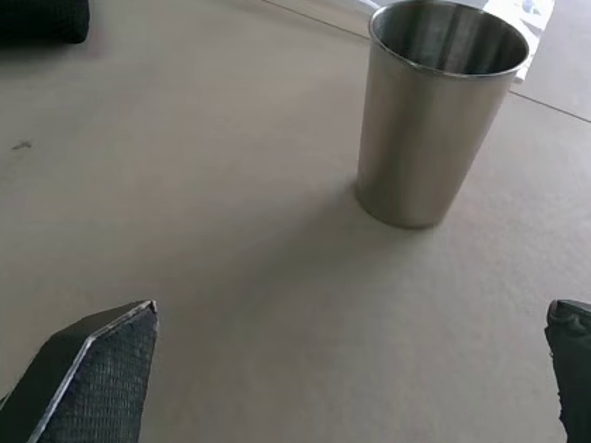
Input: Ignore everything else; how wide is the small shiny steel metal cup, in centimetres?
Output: 5 cm
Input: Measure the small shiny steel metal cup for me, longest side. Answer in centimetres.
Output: 9 cm
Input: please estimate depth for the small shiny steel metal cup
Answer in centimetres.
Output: 20 cm
